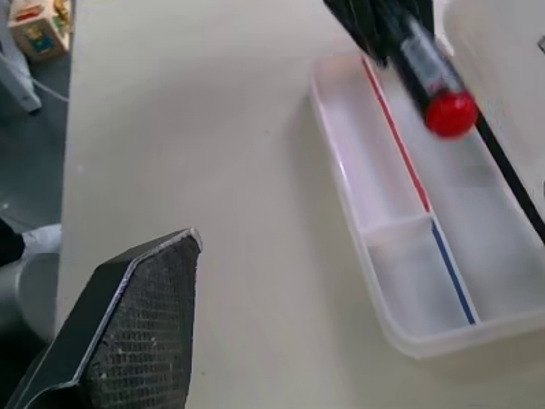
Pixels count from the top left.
<question>Check whether the distance from the camera to the point at (464,222) is below 50 centimetres.</question>
<answer>yes</answer>
<question>Find the depth of the point at (451,406). Roughly is fine. Spell it out.</question>
<answer>twenty-one centimetres</answer>
<question>Which is closer: the point at (191,363), the point at (447,167)?</question>
<answer>the point at (191,363)</answer>
<question>From where this photo was taken, how far away is the point at (534,328)? Roughly is fine. Spell it out.</question>
<answer>twenty-three centimetres</answer>
